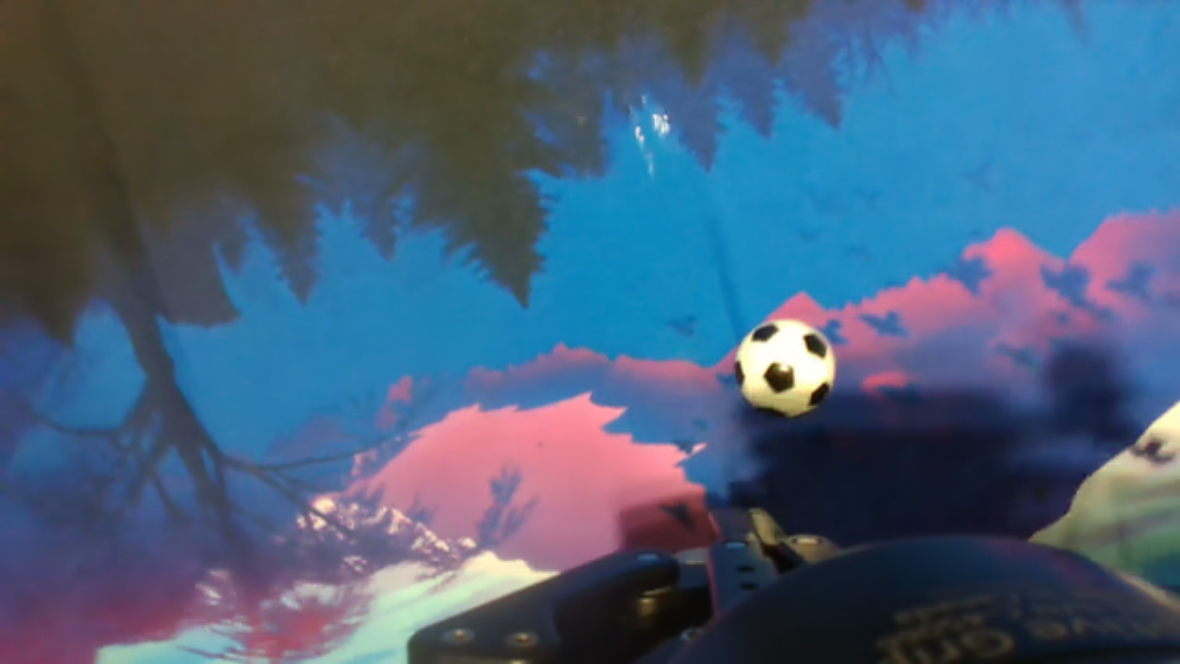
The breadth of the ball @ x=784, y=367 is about 33 mm.
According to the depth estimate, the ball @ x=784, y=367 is 288 mm from the camera.
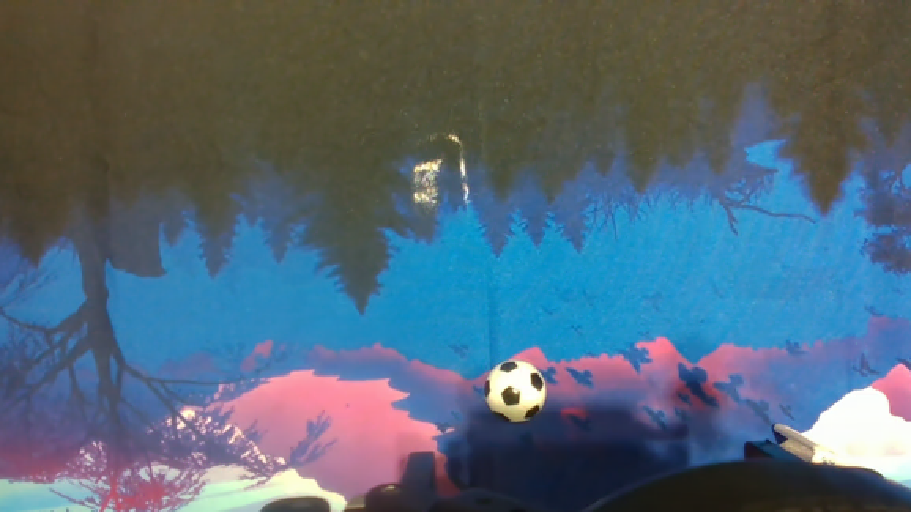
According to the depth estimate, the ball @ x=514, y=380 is 396 mm from the camera.
